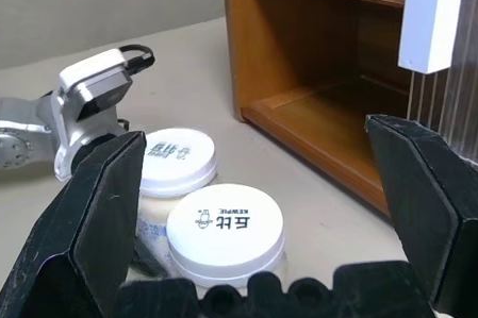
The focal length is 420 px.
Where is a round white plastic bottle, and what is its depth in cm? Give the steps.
Location: (226, 227)
Edge pixels: (170, 242), (285, 236)
Span in the image = √((285 − 170)² + (242 − 236)²) = 115 px
Physical span ≈ 4.8 cm
Depth = focal length × physical span / span in the image = 420 × 4.8 / 115 = 17.5 cm
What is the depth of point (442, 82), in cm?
24.1
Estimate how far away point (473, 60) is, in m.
0.22
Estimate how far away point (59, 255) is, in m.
0.07
